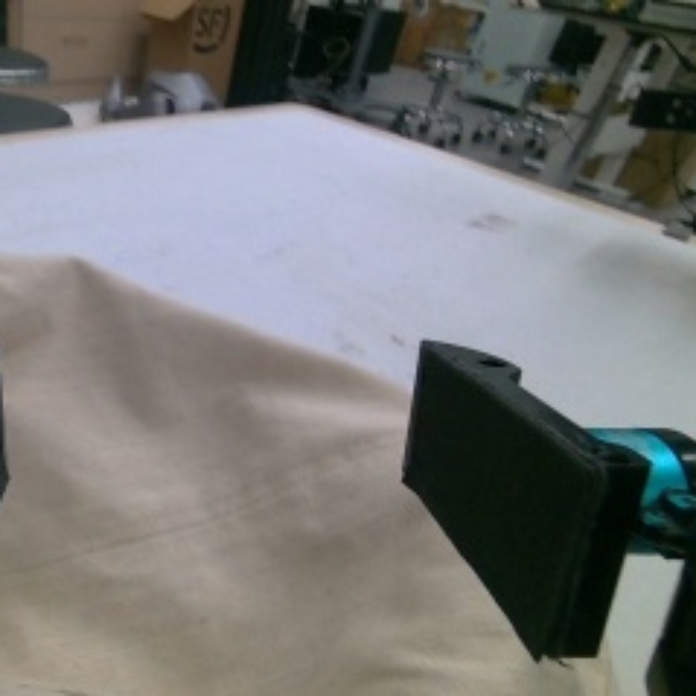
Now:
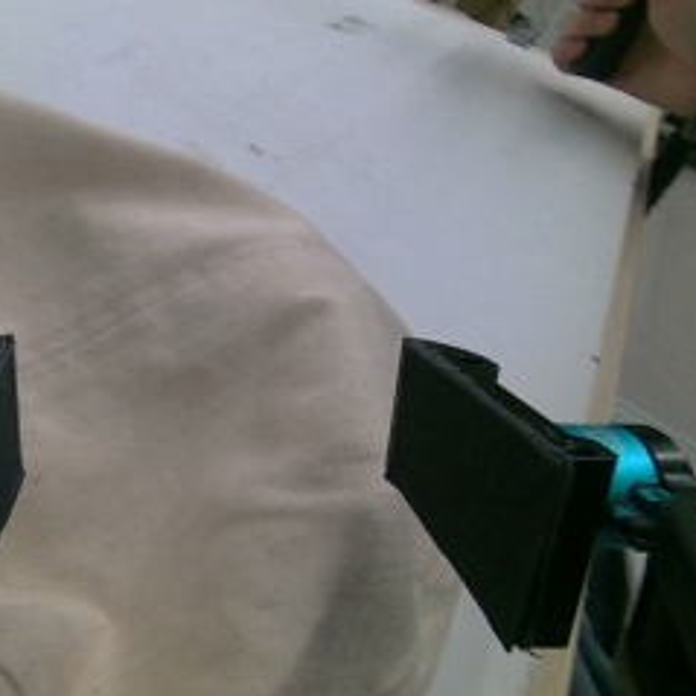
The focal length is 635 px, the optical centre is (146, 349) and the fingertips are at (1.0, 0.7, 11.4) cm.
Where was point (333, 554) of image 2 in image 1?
out of view
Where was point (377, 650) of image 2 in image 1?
out of view
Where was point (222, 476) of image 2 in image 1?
[363, 636]
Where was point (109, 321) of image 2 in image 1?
[268, 492]
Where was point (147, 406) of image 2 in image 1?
[297, 567]
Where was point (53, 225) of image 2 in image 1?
[226, 409]
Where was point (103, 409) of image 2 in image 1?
[260, 566]
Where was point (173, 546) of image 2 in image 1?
[316, 694]
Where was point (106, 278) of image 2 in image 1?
[267, 455]
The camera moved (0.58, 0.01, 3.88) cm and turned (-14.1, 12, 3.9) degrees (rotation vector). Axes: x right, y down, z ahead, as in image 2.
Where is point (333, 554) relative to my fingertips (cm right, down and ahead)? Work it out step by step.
Match in image 1: out of view, so can't triangulate
Depth ≈ 12.8 cm
Right of the camera = (x − centre x) × depth / focal length = (333 − 146) × 12.8 / 635 = 3.8 cm
Down from the camera = (y − centre y) × depth / focal length = (554 − 349) × 12.8 / 635 = 4.1 cm
From the fingertips = (right, down, depth) − fingertips = (3.8, 4.1, 12.8) − (1.0, 0.7, 11.4) = (2.8, 3.4, 1.4) cm
Is that point where the fingertips would close? no
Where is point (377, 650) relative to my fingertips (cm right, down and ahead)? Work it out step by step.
Match in image 1: out of view, so can't triangulate
Depth ≈ 12.2 cm
Right of the camera = (x − centre x) × depth / focal length = (377 − 146) × 12.2 / 635 = 4.4 cm
Down from the camera = (y − centre y) × depth / focal length = (650 − 349) × 12.2 / 635 = 5.8 cm
From the fingertips = (right, down, depth) − fingertips = (4.4, 5.8, 12.2) − (1.0, 0.7, 11.4) = (3.4, 5.1, 0.8) cm
Is that point where the fingertips would close? no
